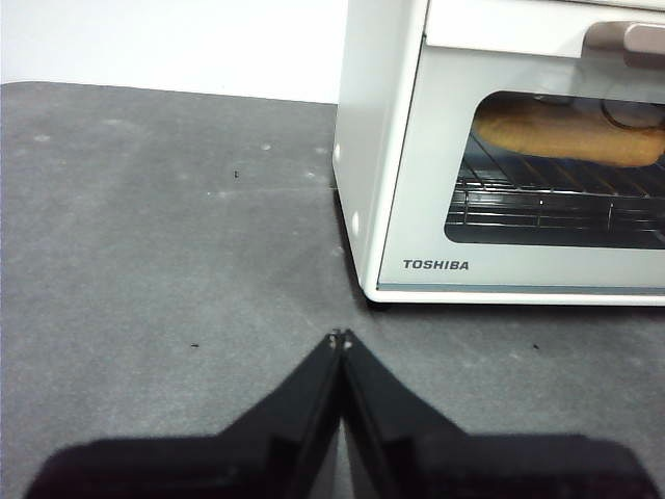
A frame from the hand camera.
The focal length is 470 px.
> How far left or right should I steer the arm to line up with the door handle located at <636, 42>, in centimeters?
12.0 centimeters to the right
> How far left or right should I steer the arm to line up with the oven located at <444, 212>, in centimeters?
5.6 centimeters to the right
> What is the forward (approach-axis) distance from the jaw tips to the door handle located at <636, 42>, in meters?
Approximately 0.105 meters
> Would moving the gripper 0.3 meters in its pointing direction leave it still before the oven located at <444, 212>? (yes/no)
No
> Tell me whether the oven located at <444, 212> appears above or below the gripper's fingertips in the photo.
Above
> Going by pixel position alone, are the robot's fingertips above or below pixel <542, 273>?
Below
